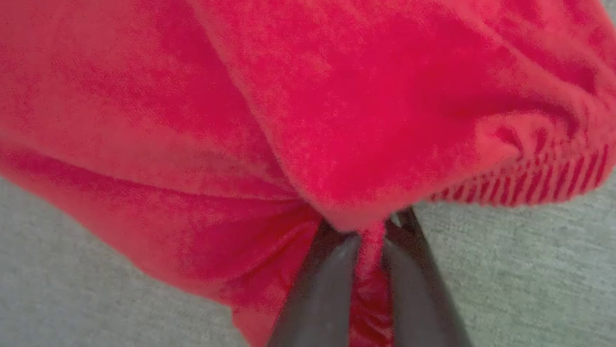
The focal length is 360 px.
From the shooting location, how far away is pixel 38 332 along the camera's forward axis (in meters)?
0.141

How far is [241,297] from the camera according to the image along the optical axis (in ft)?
0.358

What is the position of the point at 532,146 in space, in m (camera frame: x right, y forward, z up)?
(0.055, 0.081, 0.006)

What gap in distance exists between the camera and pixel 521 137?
81 millimetres

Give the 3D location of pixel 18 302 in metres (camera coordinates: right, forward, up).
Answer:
(-0.102, 0.142, -0.046)

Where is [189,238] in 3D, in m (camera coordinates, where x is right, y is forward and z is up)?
(-0.033, 0.110, -0.018)

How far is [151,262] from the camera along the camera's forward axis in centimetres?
11.4

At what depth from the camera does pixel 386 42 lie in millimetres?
86

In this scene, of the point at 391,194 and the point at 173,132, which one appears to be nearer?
the point at 391,194

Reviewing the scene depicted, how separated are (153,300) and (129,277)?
0.036ft

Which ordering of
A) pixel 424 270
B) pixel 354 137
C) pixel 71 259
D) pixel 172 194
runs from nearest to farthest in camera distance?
pixel 424 270 < pixel 354 137 < pixel 172 194 < pixel 71 259

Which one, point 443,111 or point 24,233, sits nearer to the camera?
point 443,111

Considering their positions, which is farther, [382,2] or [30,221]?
[30,221]

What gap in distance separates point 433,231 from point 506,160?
0.088 feet

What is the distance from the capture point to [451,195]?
89 mm

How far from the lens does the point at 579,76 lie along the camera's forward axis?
7.7 cm

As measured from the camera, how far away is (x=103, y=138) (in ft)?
0.364

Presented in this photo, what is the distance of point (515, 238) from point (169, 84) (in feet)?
0.340

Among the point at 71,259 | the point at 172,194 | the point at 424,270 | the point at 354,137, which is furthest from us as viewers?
the point at 71,259

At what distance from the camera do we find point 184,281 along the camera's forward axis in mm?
112

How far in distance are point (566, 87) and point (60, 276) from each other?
0.164m

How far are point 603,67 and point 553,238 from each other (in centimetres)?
4.4

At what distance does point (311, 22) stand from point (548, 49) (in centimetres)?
5.9
